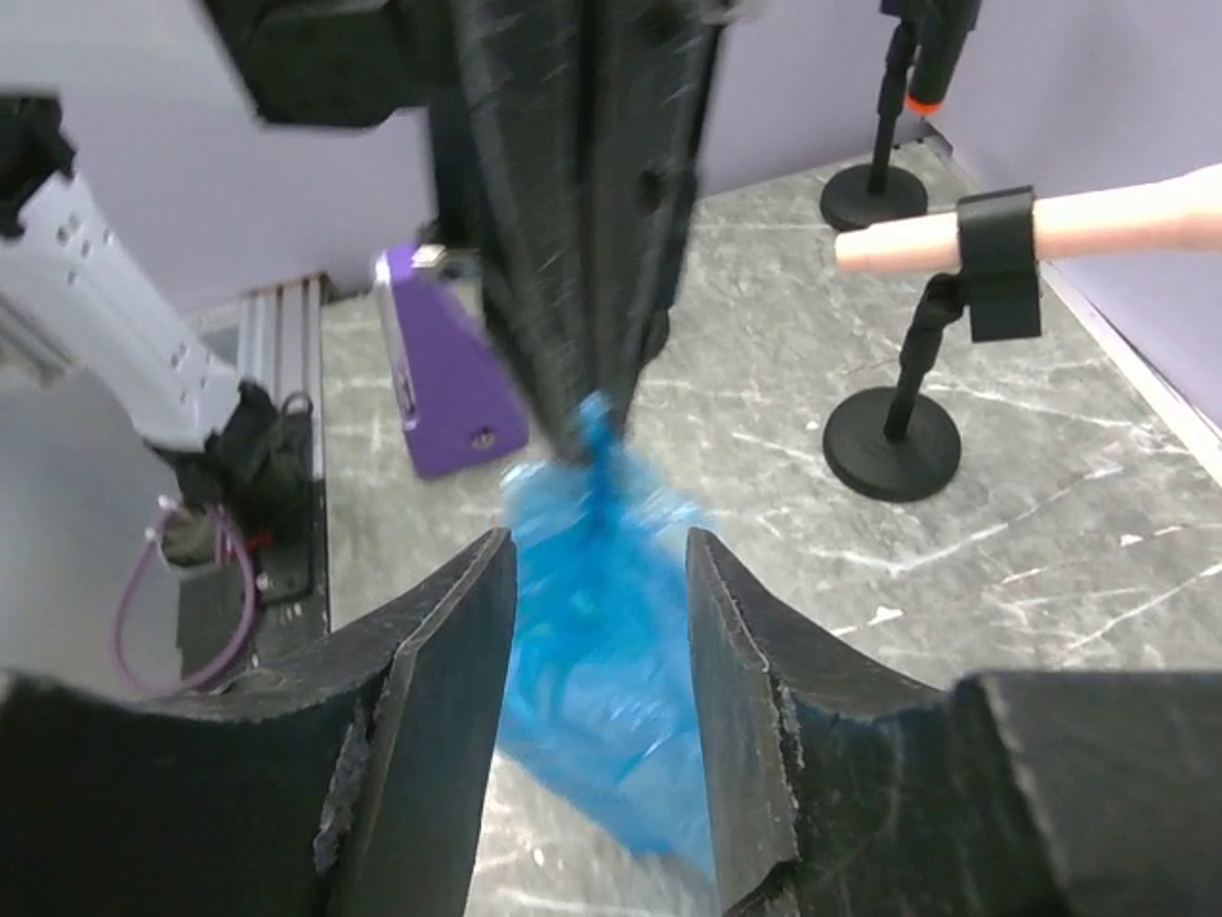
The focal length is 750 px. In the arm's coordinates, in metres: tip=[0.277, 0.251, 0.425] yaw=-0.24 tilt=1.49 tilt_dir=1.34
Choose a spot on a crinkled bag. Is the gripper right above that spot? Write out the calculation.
Crinkled bag: pixel (625, 568)
Going straight down, the gripper lands at: (691, 850)
Gap right in the image ≈ 0.002 m
Gap up in the image ≈ 0.014 m
Image right, in the arm's axes = (cos(yaw), sin(yaw)) = (cos(-0.24), sin(-0.24)) = (0.971, -0.238)
Image up, in the arm's axes = (-sin(yaw), cos(yaw)) = (0.238, 0.971)
Move = gap right · image right + gap up · image up = 0.002 · (0.971, -0.238) + 0.014 · (0.238, 0.971) = (0.005, 0.013) m
Target = tip + move = (0.277, 0.251) + (0.005, 0.013) = (0.282, 0.264) m
Length of the move = √(0.005² + 0.013²) = 0.014 m
Lined up (within 0.02 m)? 0.014 < 0.02, so yes
